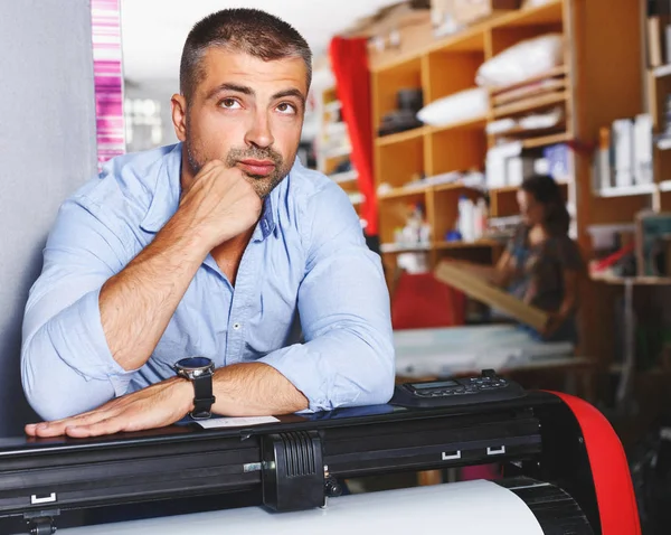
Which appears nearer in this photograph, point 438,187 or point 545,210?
point 545,210

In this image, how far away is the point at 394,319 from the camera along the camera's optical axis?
4109 millimetres

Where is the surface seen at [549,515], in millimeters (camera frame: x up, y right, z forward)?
(-258, 223, 885)

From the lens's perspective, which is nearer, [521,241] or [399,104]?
[521,241]

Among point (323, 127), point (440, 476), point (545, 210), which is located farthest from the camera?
point (323, 127)

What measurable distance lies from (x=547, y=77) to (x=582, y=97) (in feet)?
0.83

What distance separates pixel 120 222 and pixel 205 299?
0.17 meters

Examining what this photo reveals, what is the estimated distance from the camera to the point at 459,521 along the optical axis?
2.79 feet

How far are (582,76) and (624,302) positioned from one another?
1.21m

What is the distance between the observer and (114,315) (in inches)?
41.8

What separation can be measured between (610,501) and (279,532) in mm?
378

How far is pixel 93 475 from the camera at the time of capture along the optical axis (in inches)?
32.0

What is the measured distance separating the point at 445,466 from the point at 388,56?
228 inches

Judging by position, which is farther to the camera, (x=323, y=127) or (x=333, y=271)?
(x=323, y=127)

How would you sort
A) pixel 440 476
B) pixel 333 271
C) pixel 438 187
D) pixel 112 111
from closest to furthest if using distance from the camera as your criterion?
pixel 333 271 → pixel 112 111 → pixel 440 476 → pixel 438 187

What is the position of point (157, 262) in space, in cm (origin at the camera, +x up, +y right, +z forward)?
(1, -23, 112)

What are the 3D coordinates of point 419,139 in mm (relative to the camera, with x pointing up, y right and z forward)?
(972, 641, 6457)

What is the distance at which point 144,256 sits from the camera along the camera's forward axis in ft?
3.71

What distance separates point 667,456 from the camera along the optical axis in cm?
256

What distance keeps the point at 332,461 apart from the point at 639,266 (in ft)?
10.1

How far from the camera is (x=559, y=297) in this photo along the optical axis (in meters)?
3.51

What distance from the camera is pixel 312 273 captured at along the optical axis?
1.30 metres

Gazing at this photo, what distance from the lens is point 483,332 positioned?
3.31 m
